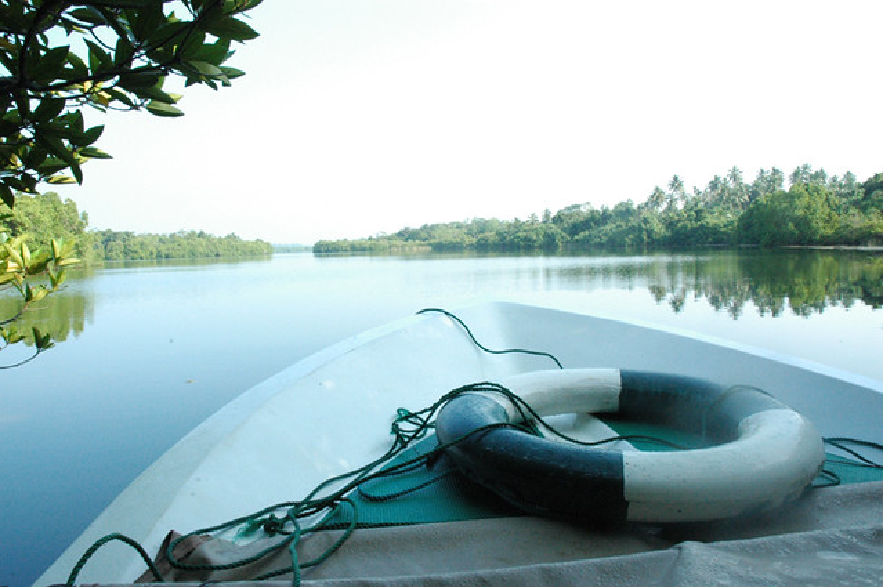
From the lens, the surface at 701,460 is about 1.09 m away.
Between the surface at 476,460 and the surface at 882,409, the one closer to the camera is the surface at 476,460.
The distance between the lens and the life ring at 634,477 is 1.07 m.
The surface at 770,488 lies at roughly 1.08 m from the camera.
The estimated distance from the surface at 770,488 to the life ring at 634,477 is 0.27 m.
